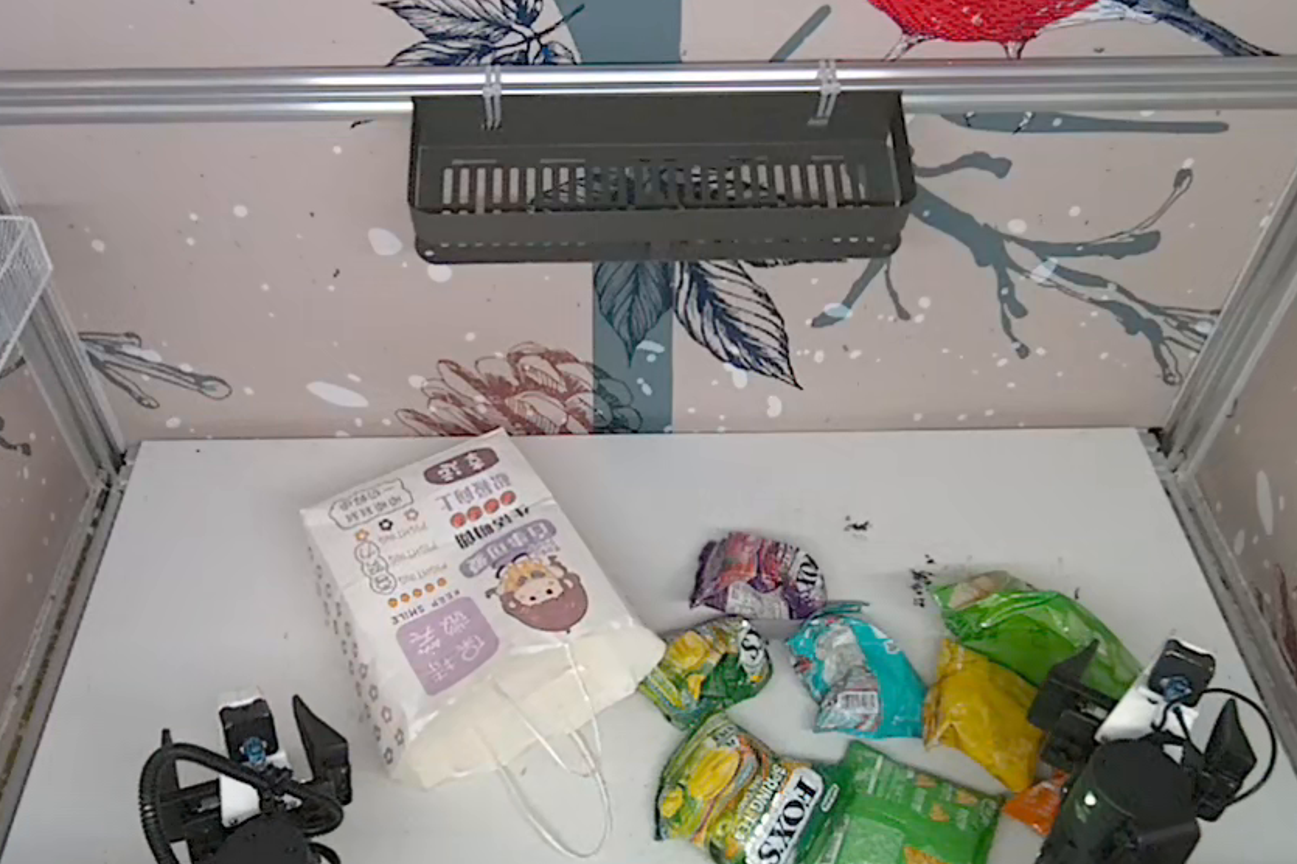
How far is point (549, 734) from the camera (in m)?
0.992
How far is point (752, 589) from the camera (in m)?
1.031
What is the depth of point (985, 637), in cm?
99.6
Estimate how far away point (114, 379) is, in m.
1.200
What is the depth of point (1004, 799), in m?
0.922
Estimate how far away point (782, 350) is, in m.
1.195
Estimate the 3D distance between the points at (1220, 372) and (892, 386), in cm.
33.5
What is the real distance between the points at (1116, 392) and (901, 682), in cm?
47.3
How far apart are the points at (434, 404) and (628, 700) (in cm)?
42.1
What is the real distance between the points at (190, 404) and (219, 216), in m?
0.243
